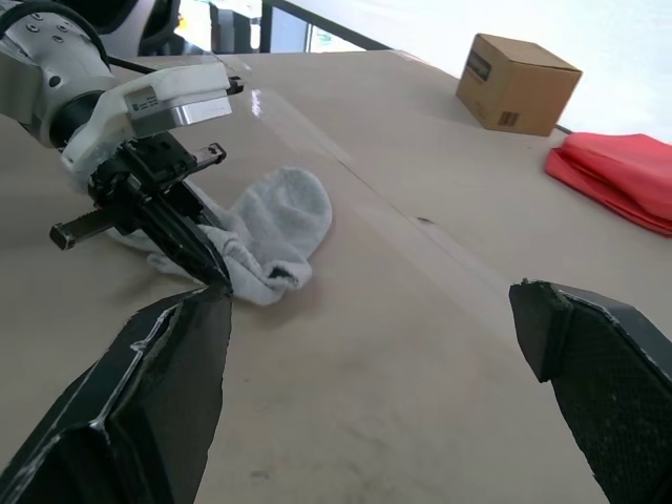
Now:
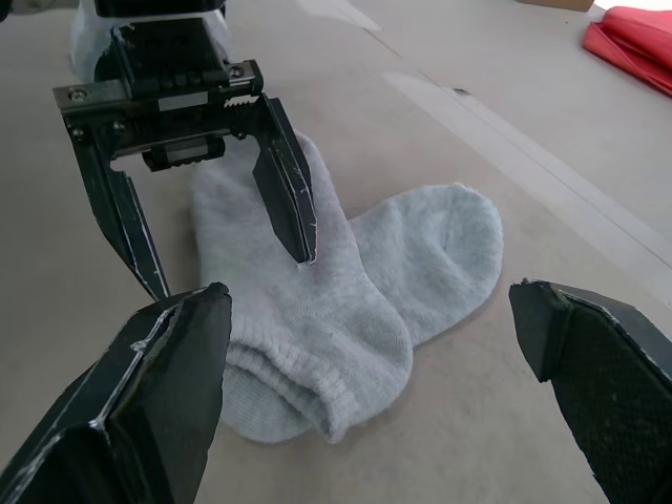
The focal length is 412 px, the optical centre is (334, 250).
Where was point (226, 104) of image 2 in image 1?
moved
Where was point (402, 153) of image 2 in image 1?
[362, 290]
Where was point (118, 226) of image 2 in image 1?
moved
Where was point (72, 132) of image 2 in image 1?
moved
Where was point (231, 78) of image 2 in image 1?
moved
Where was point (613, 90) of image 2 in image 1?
[573, 215]
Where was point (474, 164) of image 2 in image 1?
[432, 299]
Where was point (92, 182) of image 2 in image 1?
moved
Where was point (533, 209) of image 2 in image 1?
[489, 347]
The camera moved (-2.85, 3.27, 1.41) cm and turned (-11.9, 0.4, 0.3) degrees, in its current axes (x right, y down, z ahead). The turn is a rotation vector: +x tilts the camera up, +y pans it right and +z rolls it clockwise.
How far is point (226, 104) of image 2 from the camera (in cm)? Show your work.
Match in image 1: it moved, so can't triangulate
Depth by eye ≈ 17.7 cm
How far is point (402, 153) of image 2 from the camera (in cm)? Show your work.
Match in image 1: (362, 290)
Lens distortion: small
With the camera's turn undone = (362, 290) rotated by (11.9, -0.4, -0.3) degrees = (359, 204)
Disparity in y = 204 - 153 = 51 px
Pixels from centre = 204 - 250 = -46 px
Depth = (focal length * move down - pixels from centre * move ahead) / disparity = (412 * 3.27 - (-46) * 1.41) / 51 = (1347.24 - (-64.86)) / 51 = 1412.1 / 51 = 27.7 cm
